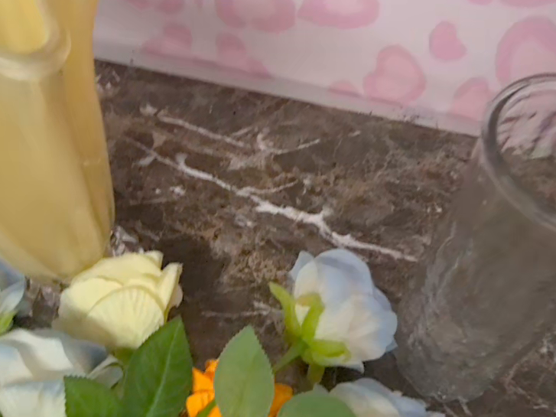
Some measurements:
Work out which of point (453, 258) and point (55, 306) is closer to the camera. point (453, 258)
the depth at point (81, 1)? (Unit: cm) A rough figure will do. 22 cm
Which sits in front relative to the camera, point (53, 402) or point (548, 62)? point (53, 402)
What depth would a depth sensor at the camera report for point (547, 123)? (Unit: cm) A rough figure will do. 23 cm
